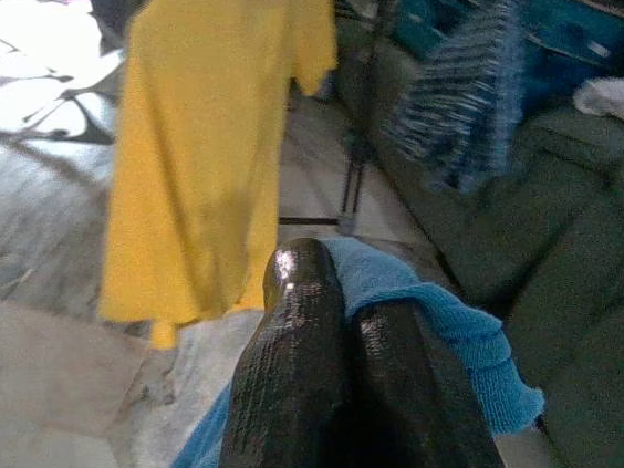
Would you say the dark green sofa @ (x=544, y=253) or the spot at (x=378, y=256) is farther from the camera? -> The dark green sofa @ (x=544, y=253).
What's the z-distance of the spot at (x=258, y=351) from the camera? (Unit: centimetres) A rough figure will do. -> 6cm.
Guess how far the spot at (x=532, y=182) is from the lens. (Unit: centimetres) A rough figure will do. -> 97cm.
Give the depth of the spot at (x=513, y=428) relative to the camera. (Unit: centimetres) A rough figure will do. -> 8cm.
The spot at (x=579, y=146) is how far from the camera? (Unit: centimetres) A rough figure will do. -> 87cm.
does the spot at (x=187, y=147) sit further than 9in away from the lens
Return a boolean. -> True
